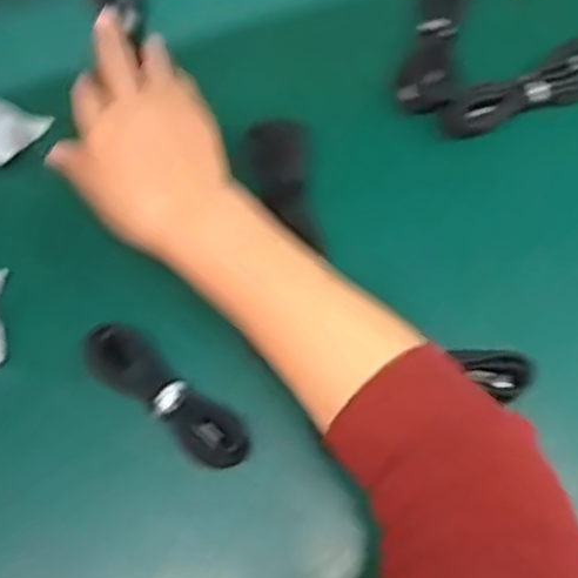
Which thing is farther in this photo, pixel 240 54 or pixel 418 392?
pixel 240 54

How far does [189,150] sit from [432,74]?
0.547 feet

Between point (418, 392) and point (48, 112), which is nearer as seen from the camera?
point (418, 392)

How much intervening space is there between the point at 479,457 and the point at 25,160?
0.348 meters

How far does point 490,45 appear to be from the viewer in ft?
1.789

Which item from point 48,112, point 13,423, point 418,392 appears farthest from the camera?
point 48,112

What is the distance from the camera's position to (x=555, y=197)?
21.33 inches

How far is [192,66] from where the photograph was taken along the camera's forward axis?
54.3 centimetres

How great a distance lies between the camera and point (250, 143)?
0.512m

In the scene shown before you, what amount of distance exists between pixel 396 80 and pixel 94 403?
284 millimetres

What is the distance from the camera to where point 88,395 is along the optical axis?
19.15 inches

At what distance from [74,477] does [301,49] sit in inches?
12.44

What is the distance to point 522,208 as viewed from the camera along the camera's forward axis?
1.754 feet

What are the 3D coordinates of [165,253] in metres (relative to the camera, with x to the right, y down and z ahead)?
(-0.072, -0.021, 0.469)

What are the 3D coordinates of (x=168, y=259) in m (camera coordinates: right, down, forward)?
(-0.070, -0.017, 0.469)

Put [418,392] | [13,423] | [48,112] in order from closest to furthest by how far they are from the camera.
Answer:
[418,392], [13,423], [48,112]

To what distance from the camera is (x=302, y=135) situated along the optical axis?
524 millimetres

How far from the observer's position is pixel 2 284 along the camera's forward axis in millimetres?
498

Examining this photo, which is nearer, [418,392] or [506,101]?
[418,392]

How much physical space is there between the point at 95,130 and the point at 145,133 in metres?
0.030

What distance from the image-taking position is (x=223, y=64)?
54.9 centimetres

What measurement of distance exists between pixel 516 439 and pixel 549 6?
0.331 meters

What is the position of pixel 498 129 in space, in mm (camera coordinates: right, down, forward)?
(136, -103, 536)
